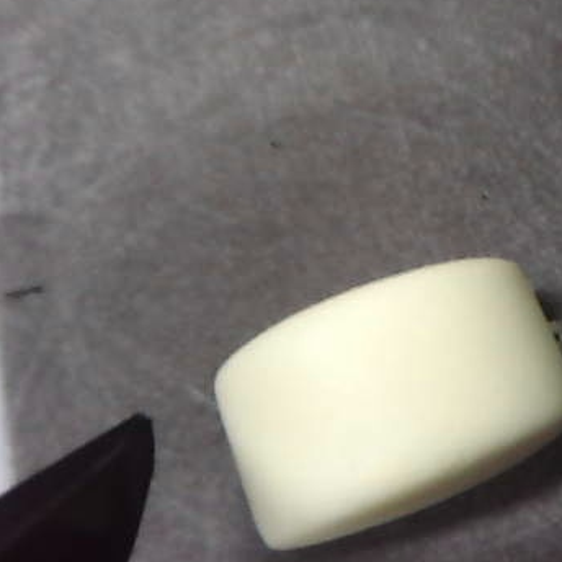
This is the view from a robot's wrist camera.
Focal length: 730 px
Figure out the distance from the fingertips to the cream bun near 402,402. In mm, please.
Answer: 11 millimetres
